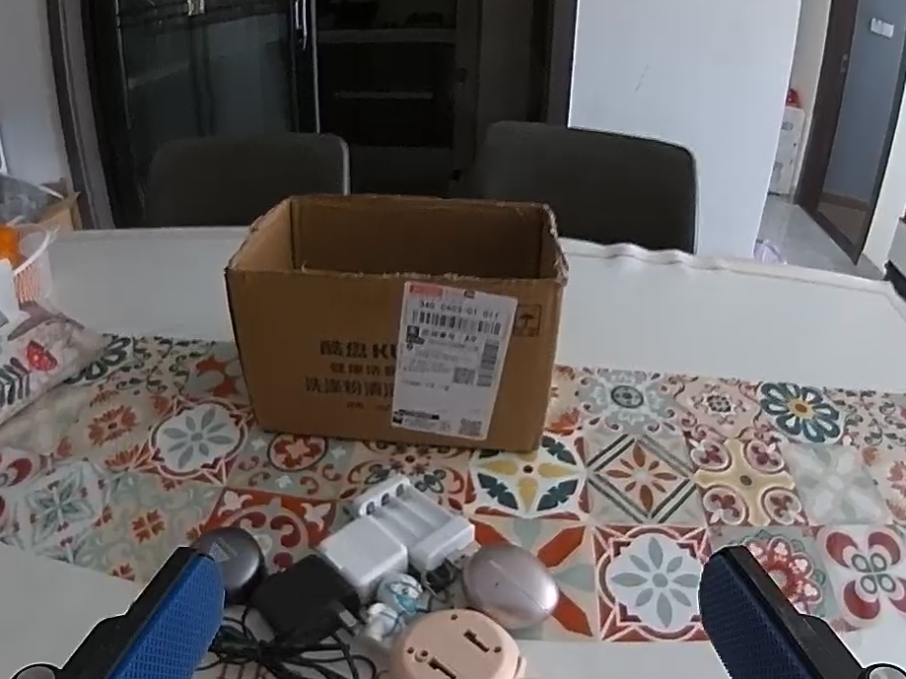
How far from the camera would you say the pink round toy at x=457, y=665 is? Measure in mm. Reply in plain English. The depth of the pink round toy at x=457, y=665 is 299mm.
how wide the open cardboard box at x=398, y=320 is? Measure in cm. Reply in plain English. Width-wise, the open cardboard box at x=398, y=320 comes in at 23.4cm.
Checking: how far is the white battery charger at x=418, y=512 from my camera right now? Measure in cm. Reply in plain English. Seen from the camera, the white battery charger at x=418, y=512 lies at a depth of 42.0cm.
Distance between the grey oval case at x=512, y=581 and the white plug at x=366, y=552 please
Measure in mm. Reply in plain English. As the crow flies, the grey oval case at x=512, y=581 to the white plug at x=366, y=552 is 92mm.
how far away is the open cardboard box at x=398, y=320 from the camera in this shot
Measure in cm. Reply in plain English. From the viewpoint of this photo, the open cardboard box at x=398, y=320 is 40.6cm away.
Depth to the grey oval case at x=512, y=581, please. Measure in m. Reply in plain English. In camera coordinates, the grey oval case at x=512, y=581 has a depth of 0.351m.
